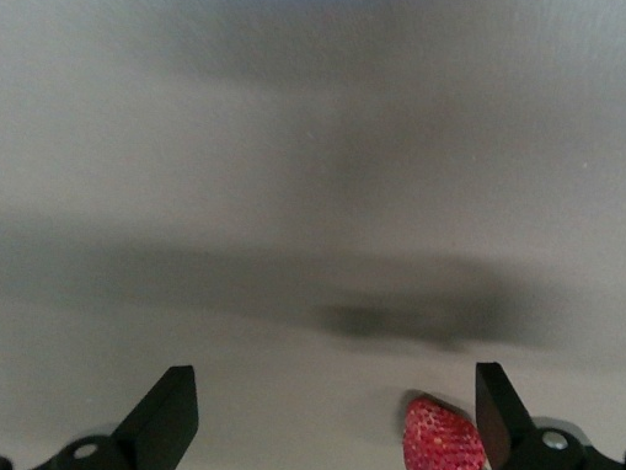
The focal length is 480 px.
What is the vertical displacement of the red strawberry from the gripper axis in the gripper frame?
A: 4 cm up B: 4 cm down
B
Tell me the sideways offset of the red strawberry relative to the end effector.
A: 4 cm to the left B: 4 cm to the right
B
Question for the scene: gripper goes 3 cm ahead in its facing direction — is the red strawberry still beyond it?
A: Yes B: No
B
